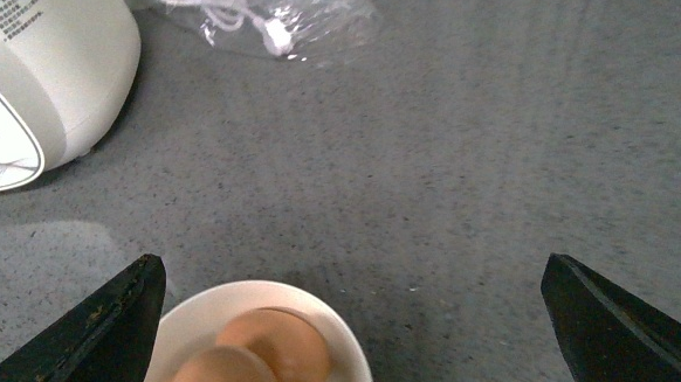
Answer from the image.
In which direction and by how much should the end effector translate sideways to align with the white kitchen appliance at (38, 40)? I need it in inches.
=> 7.3 inches to the left.
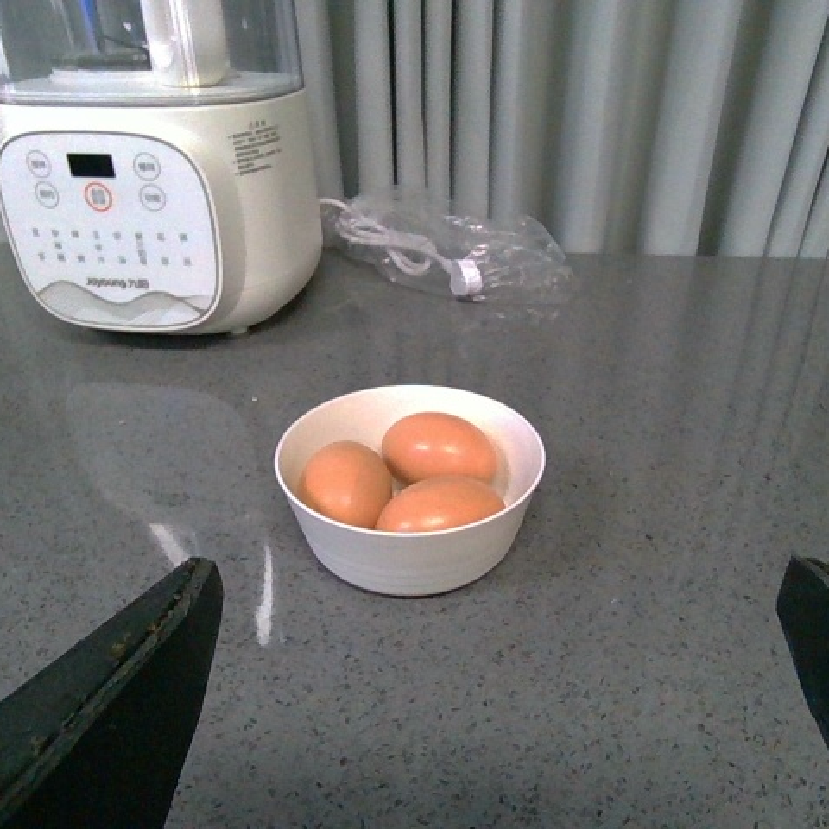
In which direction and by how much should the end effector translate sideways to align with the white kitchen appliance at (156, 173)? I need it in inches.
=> 7.1 inches to the left.
